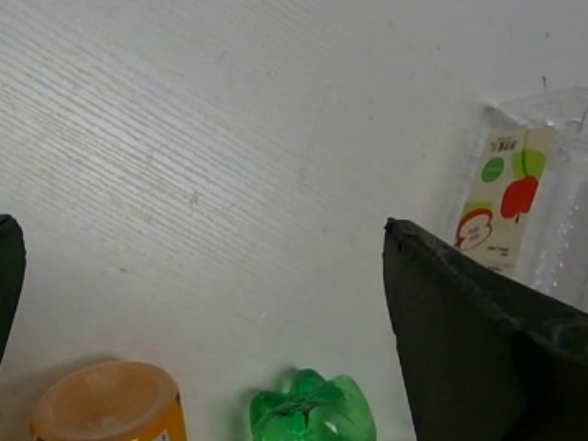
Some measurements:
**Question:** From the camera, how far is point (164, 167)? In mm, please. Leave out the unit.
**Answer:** 330

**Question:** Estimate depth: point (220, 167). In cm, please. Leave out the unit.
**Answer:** 34.4

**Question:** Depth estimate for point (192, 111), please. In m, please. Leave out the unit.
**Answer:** 0.336

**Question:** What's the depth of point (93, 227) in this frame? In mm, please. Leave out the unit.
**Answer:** 314

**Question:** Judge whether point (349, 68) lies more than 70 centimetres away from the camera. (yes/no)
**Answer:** no

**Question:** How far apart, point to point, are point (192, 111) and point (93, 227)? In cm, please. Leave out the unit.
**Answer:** 7.9

